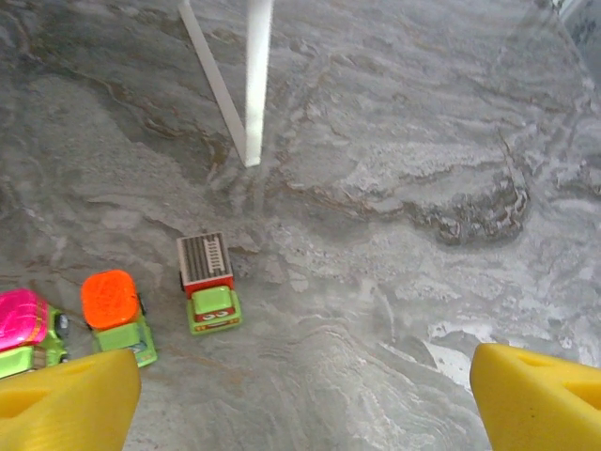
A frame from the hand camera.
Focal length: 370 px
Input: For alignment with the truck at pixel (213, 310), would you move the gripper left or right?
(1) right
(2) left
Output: 2
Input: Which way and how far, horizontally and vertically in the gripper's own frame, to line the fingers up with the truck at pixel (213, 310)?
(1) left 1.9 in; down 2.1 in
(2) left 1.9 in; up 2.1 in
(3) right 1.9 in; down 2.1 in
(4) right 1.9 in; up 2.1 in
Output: 1
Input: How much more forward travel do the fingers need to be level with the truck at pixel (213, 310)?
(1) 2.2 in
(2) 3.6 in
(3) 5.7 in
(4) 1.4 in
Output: 2
